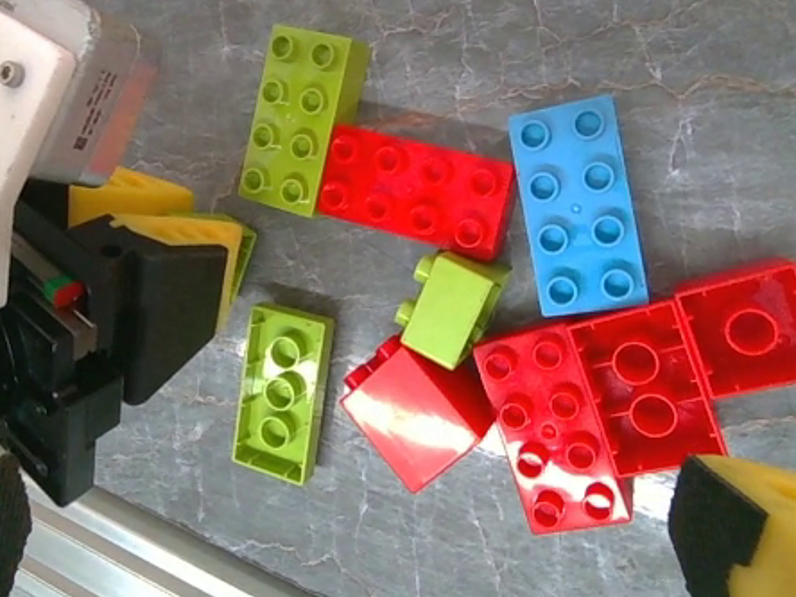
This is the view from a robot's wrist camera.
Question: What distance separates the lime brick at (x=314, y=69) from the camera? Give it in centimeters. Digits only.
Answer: 24.4

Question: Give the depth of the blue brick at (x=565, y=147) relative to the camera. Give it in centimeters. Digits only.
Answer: 21.2

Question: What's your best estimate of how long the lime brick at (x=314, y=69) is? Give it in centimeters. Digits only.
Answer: 6.2

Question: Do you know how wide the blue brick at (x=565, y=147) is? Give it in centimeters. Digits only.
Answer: 3.1

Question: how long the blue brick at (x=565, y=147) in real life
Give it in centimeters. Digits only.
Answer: 6.3

